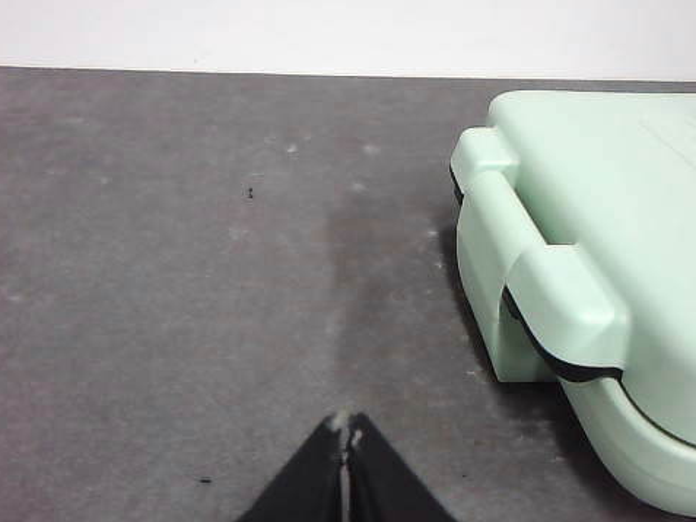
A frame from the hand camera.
- depth separation pixel <136, 347> to pixel <50, 152>: 7.3 inches
- pixel <517, 309> depth (from camera): 10.0 inches
- farther from viewpoint pixel <434, 5> vs pixel <250, 411>: Pixel <434, 5>
- viewer distance to pixel <212, 98>: 24.5 inches
- pixel <664, 312> range from camera: 8.3 inches
- dist pixel <50, 152> to pixel <136, 347>: 10.0 inches
- estimated 3D distance, pixel <664, 312> to pixel <212, 98>: 19.6 inches
